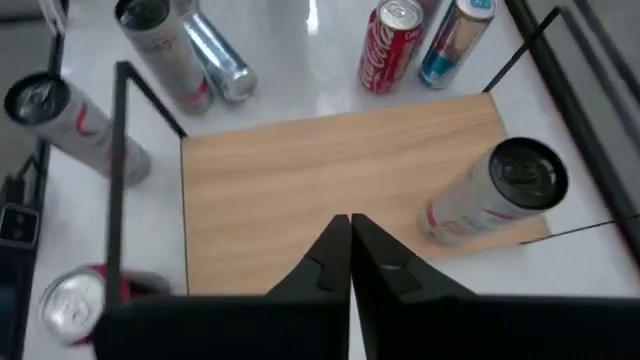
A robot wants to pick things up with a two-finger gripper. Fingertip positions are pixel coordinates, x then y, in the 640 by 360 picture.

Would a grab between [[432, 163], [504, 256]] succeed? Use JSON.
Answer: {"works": false, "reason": "slips"}

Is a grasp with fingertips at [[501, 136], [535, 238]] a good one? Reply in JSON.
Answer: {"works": true}

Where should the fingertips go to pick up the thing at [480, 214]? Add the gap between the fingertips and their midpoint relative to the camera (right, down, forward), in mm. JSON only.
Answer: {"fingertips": [[476, 143], [534, 232]], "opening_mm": 78, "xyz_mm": [141, 4, 247]}

